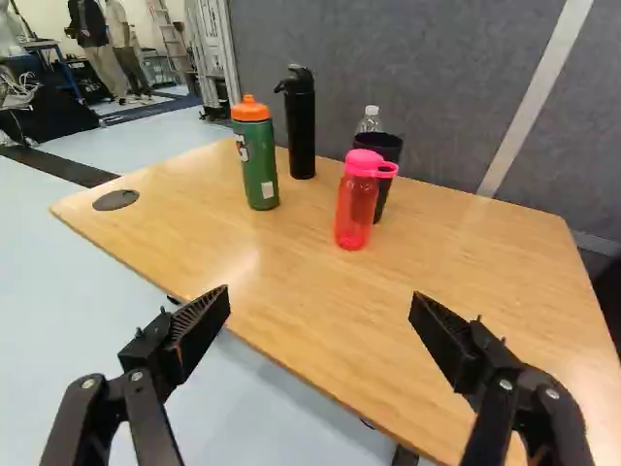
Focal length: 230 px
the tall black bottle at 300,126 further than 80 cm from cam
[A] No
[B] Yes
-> A
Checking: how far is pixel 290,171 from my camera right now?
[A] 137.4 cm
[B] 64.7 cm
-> B
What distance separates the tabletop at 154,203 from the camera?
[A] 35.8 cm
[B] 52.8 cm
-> B
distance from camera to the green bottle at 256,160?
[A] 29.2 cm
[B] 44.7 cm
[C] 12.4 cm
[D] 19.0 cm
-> B
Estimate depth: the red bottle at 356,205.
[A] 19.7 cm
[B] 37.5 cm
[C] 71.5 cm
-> B
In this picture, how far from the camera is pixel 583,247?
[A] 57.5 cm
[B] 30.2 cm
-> A
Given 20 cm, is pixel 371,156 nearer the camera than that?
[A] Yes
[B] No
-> B
